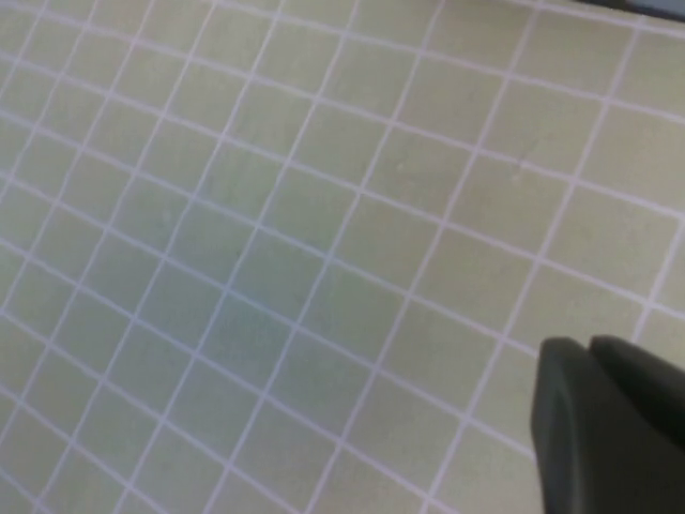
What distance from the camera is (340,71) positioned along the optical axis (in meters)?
0.365

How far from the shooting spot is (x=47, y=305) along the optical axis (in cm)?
40.8

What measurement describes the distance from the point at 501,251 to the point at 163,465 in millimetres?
210

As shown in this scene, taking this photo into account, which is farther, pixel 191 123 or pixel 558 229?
pixel 191 123

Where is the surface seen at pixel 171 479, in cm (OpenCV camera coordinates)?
(-8.9, 11.1, 34.7)

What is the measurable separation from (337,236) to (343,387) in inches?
3.10

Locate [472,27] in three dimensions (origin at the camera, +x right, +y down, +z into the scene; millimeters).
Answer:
(69, -127, 340)

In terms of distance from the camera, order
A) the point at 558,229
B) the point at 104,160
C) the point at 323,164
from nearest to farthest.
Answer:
the point at 558,229 → the point at 323,164 → the point at 104,160

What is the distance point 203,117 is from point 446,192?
0.533 feet

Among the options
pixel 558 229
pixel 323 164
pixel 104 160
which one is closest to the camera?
pixel 558 229

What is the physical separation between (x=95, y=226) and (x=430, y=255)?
0.710 feet

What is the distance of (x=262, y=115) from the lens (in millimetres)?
379

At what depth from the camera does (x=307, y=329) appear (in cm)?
33.6

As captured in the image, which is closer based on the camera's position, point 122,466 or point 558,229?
point 558,229

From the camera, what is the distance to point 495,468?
0.288 meters

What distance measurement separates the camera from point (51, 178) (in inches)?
17.00

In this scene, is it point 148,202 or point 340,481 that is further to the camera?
point 148,202

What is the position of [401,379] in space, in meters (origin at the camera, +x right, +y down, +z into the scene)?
(0.030, 0.052, 0.312)

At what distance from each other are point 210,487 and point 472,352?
15.3 centimetres

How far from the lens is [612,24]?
0.316 metres

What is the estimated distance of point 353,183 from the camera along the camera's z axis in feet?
1.132

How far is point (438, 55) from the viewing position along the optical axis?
0.344 metres

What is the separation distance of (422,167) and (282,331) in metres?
0.112
